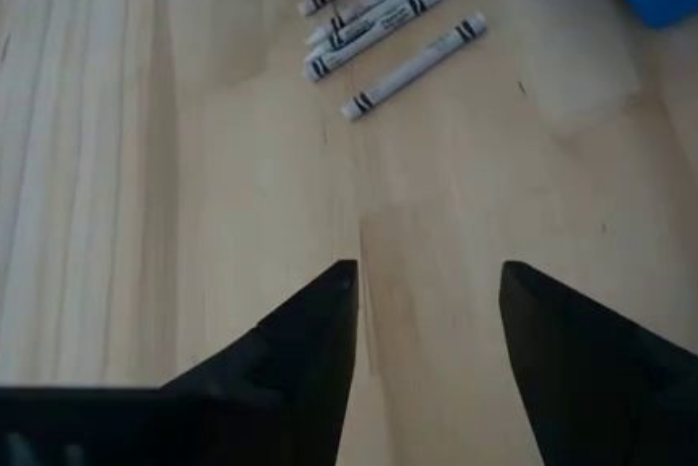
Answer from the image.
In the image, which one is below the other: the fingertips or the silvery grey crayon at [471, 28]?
the fingertips
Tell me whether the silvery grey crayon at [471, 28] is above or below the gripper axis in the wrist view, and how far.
45 millimeters up
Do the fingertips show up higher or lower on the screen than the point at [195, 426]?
higher
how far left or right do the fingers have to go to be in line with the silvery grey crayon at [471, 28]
31 millimeters to the right
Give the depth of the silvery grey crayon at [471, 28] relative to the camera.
roughly 257 millimeters
